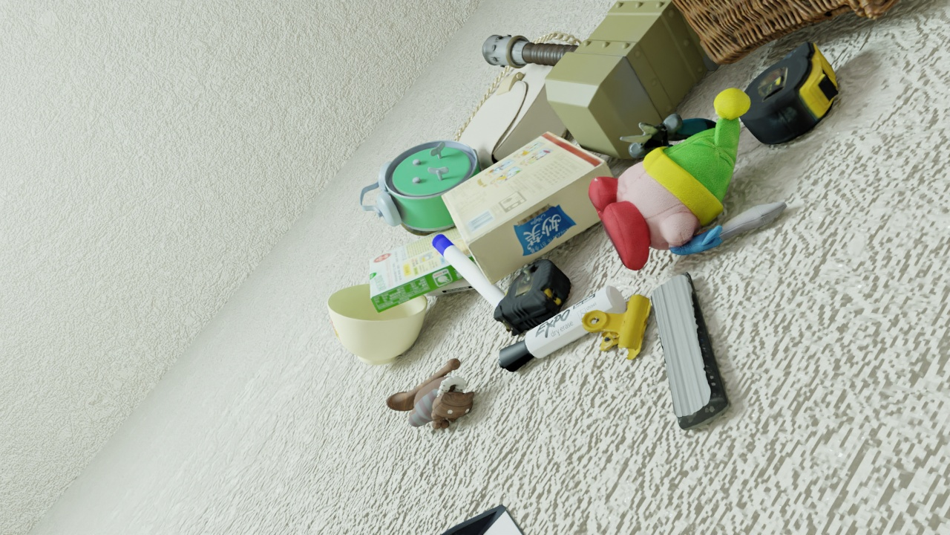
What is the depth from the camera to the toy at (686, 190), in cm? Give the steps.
Opposite edges: (588, 186), (749, 108)
True size parallel to the image plane ≈ 13.4 cm
Size in pixels = √((749 − 588)² + (186 − 108)²) = 179 px
Focal length ≈ 680 px
Depth = focal length × true size ÷ size in pixels = 680 × 13.4 ÷ 179 = 50.9 cm
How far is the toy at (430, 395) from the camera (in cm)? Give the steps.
Opposite edges: (387, 406), (460, 362)
True size parallel to the image plane ≈ 7.8 cm
Size in pixels = √((460 − 387)² + (406 − 362)²) = 85 px
Depth = focal length × true size ÷ size in pixels = 680 × 7.8 ÷ 85 = 62.4 cm
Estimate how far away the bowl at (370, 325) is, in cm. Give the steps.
Opposite edges: (328, 312), (426, 312)
True size parallel to the image plane ≈ 11.8 cm
Size in pixels = 426 − 328 = 98 px
Depth = focal length × true size ÷ size in pixels = 680 × 11.8 ÷ 98 = 81.9 cm
